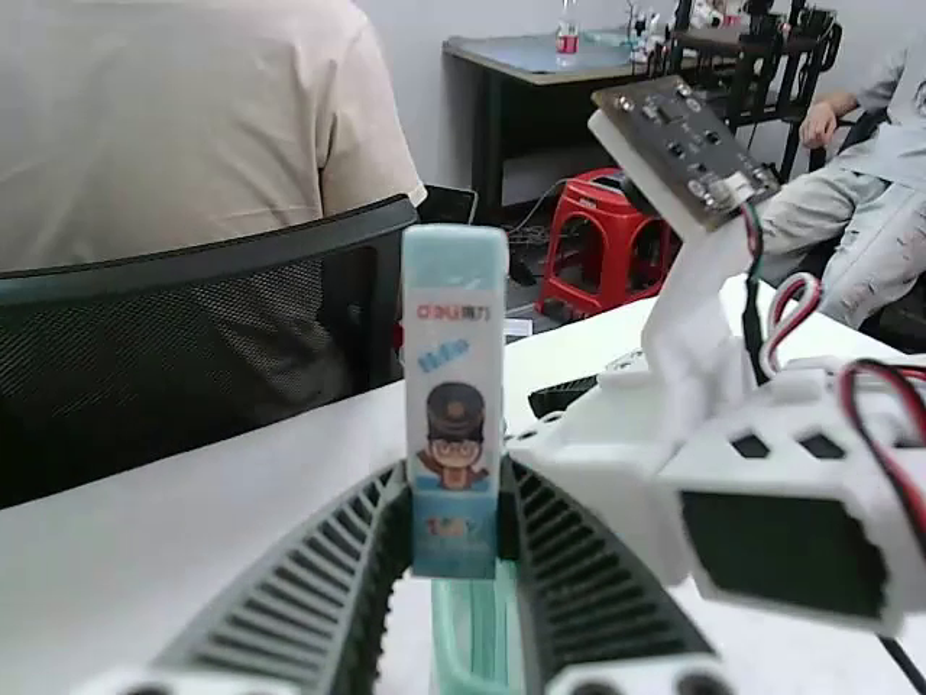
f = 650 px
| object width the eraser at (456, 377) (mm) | 18 |
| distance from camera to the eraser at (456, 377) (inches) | 5 |
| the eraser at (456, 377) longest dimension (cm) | 7 |
